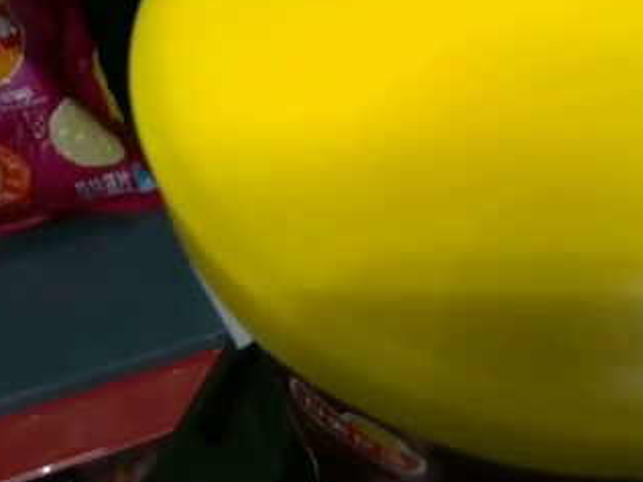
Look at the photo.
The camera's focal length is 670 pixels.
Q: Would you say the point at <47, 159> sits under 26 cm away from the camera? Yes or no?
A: no
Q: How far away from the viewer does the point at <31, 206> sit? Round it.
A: 50 cm
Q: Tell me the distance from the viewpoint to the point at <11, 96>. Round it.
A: 48 cm
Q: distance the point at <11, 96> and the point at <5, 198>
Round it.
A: 7 cm
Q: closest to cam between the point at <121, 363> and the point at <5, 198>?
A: the point at <121, 363>
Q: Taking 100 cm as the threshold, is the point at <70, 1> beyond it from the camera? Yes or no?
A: no
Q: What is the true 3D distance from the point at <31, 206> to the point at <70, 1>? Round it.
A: 16 cm
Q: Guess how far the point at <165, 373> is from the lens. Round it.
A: 39 cm
